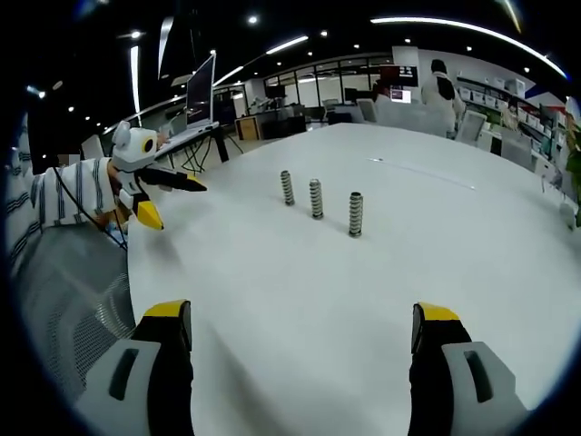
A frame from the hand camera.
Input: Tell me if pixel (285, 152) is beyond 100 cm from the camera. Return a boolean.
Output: False
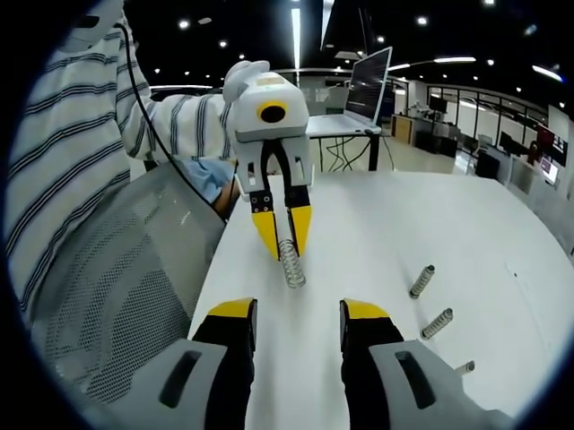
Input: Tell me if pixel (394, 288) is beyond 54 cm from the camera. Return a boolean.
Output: False
